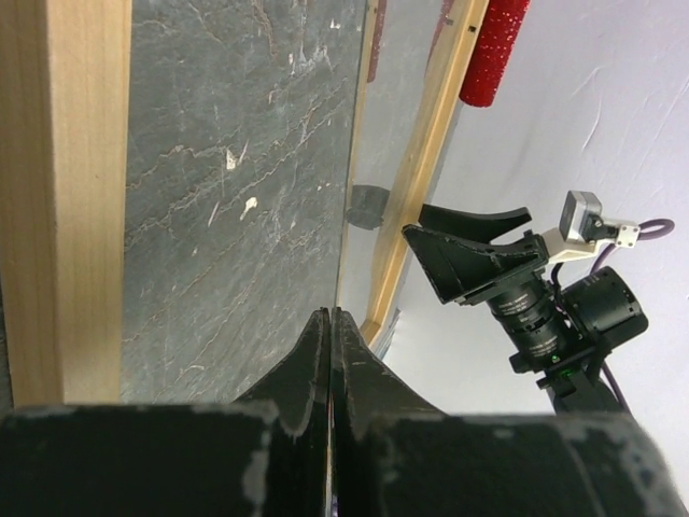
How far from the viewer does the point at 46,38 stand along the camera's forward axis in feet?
0.218

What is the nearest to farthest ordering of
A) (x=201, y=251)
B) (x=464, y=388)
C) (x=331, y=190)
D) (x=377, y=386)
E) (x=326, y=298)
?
1. (x=377, y=386)
2. (x=201, y=251)
3. (x=331, y=190)
4. (x=326, y=298)
5. (x=464, y=388)

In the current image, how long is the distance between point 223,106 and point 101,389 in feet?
0.265

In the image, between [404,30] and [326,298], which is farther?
[326,298]

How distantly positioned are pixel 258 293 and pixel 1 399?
0.379 feet

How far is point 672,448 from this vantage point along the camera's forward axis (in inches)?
28.36

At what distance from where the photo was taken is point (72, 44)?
70mm

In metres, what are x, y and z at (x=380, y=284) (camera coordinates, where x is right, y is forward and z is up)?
(0.036, 0.476, -0.027)

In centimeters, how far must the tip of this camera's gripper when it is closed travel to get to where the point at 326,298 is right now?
17.3

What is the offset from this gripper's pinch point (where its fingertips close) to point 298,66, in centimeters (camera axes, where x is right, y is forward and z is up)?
(-1.2, 1.5, 8.7)

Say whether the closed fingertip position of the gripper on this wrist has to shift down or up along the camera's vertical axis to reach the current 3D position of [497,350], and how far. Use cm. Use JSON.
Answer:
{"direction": "down", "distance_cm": 13.5}

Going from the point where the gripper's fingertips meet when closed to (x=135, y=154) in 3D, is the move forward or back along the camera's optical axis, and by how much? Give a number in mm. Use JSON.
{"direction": "back", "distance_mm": 42}

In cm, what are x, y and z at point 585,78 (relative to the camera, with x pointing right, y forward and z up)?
(29.8, 57.8, 22.3)

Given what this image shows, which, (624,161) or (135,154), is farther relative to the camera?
(624,161)

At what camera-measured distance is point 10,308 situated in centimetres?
8.7

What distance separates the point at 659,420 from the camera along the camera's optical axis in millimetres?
711

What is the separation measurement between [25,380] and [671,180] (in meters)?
0.696

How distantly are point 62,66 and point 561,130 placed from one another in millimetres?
646

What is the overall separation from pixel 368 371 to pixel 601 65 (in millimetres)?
621

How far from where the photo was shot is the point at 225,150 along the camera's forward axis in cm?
14.1

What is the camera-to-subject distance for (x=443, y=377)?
84.2 centimetres

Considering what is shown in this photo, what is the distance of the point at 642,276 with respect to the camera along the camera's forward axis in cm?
64.1

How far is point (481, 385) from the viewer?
32.19 inches

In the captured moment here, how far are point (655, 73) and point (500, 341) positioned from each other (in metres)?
0.435

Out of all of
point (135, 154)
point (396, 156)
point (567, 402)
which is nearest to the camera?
point (135, 154)

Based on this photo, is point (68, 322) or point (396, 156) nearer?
point (68, 322)

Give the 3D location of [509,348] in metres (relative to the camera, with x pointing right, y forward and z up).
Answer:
(0.274, 0.775, -0.149)
